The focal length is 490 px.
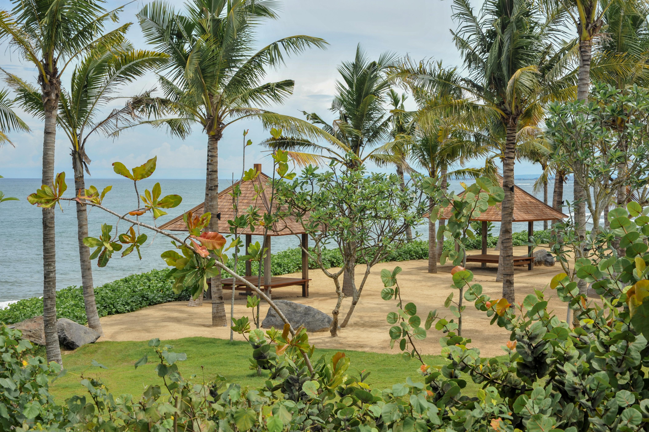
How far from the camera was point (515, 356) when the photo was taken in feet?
5.23

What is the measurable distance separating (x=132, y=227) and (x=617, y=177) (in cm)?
926

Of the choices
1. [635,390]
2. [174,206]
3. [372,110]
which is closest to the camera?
[635,390]

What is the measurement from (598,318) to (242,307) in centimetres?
1271

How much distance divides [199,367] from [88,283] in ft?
14.6

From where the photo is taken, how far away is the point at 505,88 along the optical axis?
1137cm

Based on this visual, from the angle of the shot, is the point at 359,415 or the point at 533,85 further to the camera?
the point at 533,85

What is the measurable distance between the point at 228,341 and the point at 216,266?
28.9 feet

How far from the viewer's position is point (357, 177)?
9719 millimetres

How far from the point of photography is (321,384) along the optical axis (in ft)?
5.79

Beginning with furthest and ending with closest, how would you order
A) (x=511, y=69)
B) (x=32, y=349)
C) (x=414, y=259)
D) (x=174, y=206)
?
(x=414, y=259) > (x=511, y=69) > (x=32, y=349) > (x=174, y=206)

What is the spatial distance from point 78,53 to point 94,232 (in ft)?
196

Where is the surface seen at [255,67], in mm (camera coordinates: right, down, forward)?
(-1607, -3457, 11273)

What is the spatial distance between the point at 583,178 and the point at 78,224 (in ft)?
32.4

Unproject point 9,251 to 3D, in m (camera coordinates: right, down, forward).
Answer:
(-31.84, 3.62, 49.09)

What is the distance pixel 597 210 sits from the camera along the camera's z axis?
8.38m

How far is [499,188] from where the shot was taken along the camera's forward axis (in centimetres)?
166

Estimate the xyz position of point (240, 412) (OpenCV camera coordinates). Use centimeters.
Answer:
(-26, 60, 149)

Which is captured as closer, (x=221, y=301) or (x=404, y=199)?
(x=404, y=199)

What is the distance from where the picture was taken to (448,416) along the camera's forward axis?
164 cm

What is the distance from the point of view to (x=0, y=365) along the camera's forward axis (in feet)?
8.17

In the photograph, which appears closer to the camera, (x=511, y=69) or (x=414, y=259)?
(x=511, y=69)

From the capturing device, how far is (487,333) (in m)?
10.5
